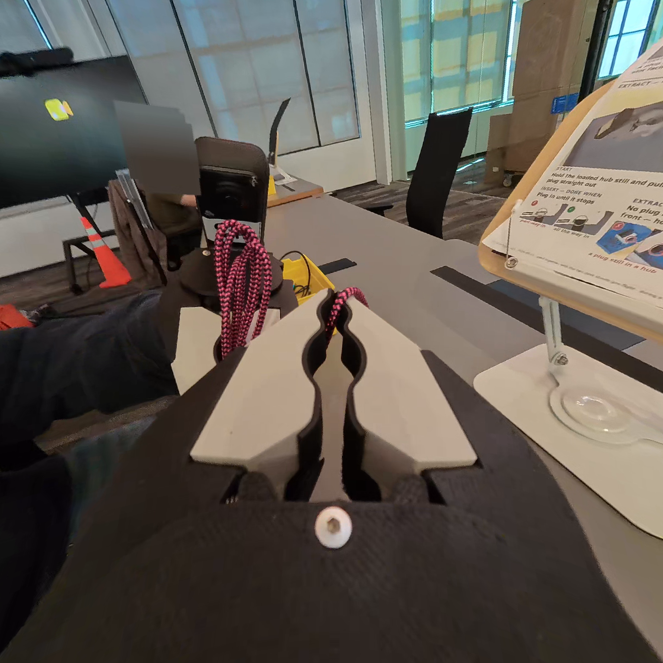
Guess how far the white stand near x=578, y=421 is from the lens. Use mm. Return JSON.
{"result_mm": 339}

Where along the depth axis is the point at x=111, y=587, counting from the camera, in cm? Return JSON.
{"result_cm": 4.4}

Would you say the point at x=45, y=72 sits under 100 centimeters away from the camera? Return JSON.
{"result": false}

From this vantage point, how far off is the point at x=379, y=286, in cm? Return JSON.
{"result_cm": 71.1}

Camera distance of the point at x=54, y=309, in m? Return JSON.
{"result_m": 2.934}

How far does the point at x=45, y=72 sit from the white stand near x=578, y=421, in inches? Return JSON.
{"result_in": 165.9}

